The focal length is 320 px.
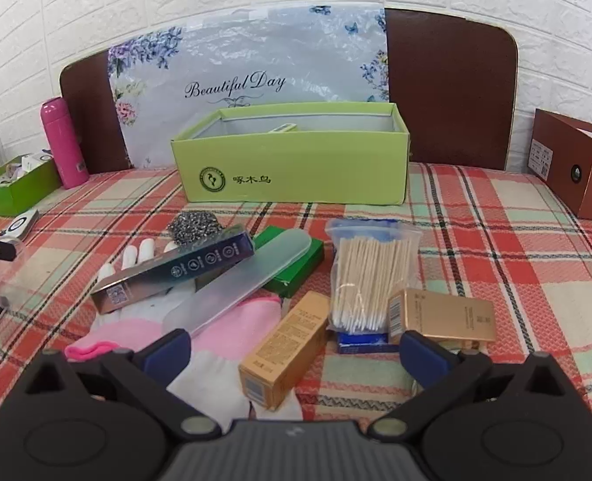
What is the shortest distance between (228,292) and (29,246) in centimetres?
37.5

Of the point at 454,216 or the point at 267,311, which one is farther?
the point at 454,216

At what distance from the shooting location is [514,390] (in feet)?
0.200

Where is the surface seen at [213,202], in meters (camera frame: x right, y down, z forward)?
(-0.108, -0.050, 0.414)

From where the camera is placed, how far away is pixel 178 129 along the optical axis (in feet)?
1.757

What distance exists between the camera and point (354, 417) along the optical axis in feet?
0.576

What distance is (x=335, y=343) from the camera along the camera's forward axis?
0.224 meters

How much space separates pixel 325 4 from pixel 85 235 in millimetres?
484

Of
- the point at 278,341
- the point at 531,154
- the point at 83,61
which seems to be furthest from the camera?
the point at 83,61

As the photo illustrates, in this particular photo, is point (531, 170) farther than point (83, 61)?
No

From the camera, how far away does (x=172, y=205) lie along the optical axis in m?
0.419

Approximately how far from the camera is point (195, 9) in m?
0.429

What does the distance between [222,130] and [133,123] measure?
0.641 feet

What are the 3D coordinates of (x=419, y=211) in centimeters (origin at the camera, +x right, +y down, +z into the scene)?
(14.5, -3.4, 36.4)

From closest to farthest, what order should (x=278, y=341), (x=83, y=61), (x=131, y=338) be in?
(x=278, y=341), (x=131, y=338), (x=83, y=61)

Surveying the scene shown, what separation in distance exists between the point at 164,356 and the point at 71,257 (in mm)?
339

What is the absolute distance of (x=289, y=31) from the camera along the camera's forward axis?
1.371ft

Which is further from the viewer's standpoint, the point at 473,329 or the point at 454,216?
the point at 454,216

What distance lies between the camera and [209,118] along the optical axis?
463 millimetres

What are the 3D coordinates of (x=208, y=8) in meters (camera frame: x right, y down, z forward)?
(-0.144, -0.387, 0.427)

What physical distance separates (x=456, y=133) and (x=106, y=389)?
0.534 meters

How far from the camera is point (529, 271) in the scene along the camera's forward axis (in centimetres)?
26.5

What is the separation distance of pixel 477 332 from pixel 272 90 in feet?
1.438
